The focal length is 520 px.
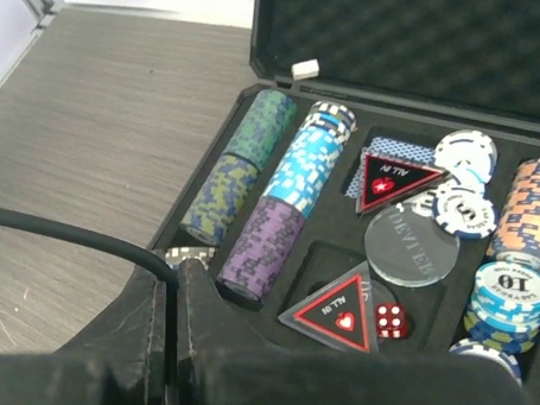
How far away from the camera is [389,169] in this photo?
0.392 metres

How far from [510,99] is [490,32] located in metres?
0.049

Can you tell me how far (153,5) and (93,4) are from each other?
106mm

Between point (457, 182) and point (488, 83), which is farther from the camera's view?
point (488, 83)

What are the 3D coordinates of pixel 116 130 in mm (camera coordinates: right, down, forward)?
(-170, -81, 553)

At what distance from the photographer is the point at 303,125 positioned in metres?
0.416

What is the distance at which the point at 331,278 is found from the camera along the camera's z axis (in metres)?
0.372

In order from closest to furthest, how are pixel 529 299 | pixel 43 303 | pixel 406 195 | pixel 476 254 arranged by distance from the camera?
pixel 529 299 → pixel 476 254 → pixel 406 195 → pixel 43 303

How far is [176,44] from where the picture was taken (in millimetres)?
602

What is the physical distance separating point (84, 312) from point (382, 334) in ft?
0.855

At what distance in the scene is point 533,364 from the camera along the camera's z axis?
1.027 feet

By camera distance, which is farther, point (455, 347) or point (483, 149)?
point (483, 149)

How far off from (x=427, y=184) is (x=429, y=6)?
5.36 inches

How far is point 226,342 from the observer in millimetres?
84

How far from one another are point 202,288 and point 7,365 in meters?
0.083

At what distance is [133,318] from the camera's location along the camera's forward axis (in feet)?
0.303

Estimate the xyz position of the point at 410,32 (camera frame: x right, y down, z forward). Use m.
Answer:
(0.104, -0.129, 0.414)

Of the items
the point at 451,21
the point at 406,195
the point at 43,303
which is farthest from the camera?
the point at 43,303

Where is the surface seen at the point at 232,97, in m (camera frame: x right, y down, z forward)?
(-0.041, -0.109, 0.538)

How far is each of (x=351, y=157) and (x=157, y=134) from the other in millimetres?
225

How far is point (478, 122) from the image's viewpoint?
401mm

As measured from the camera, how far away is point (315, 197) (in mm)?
391

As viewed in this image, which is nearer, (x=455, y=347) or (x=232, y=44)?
(x=455, y=347)
